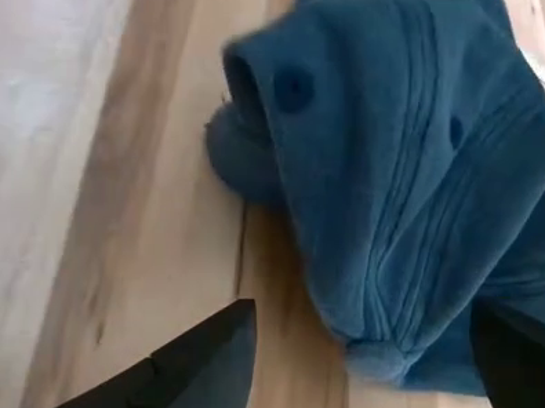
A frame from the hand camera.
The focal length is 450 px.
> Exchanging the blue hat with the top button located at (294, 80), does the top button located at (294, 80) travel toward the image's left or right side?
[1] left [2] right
[2] right
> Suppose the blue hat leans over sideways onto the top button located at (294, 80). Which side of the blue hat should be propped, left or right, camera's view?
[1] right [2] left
[2] left
